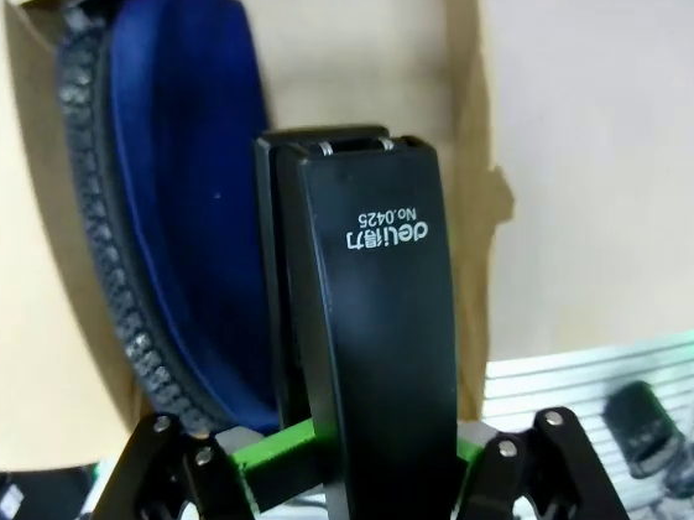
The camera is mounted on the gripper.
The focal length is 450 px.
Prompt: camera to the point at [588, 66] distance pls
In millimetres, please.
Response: 212 millimetres

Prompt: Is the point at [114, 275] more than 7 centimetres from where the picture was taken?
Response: yes

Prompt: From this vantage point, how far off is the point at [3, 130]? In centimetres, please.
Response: 14.2 centimetres

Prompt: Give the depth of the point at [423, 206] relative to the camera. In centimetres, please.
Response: 8.9 centimetres

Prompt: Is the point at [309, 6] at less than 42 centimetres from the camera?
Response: yes

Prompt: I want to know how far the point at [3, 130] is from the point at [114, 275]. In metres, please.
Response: 0.082 metres

